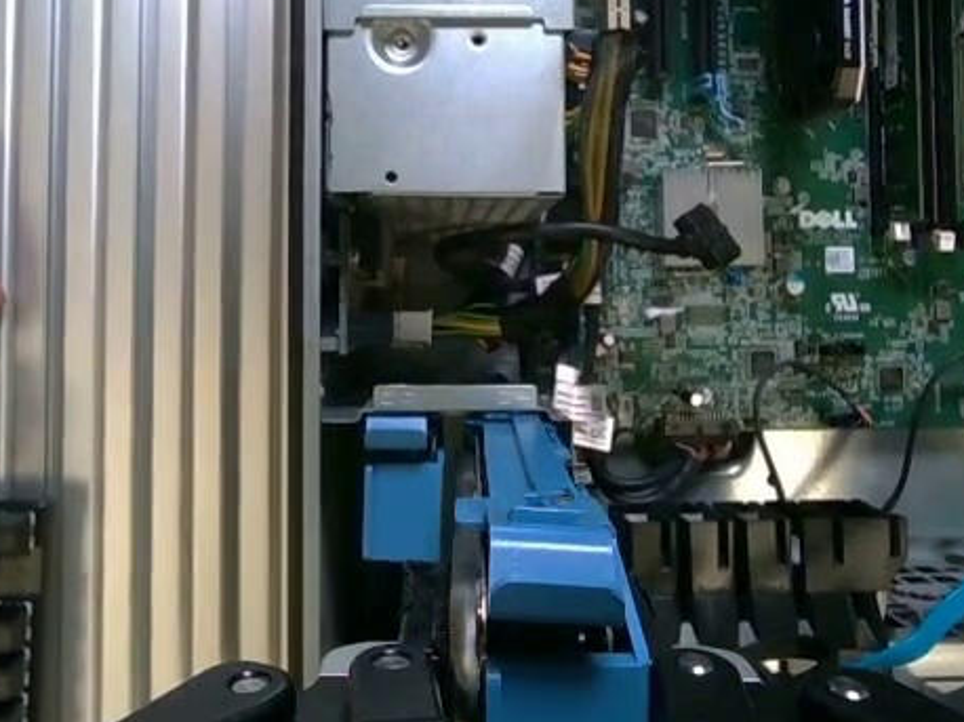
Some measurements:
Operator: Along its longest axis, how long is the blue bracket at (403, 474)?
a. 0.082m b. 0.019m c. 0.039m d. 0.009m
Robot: c
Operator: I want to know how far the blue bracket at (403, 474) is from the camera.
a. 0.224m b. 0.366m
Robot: a
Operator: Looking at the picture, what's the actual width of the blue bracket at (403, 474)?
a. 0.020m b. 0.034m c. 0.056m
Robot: a
